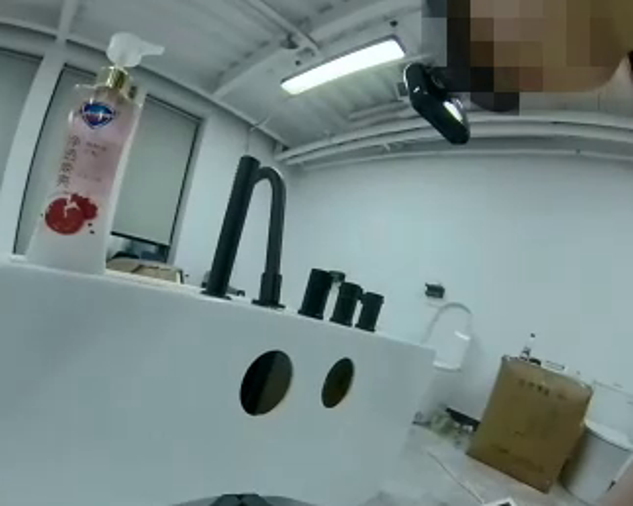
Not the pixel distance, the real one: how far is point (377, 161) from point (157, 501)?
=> Approx. 4.06 m.
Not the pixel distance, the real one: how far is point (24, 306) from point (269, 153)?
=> Approx. 4.48 m.
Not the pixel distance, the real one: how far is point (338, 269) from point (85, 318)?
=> Approx. 3.62 m.
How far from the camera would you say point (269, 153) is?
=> Approx. 4.40 m.
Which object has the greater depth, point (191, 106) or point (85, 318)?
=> Point (191, 106).
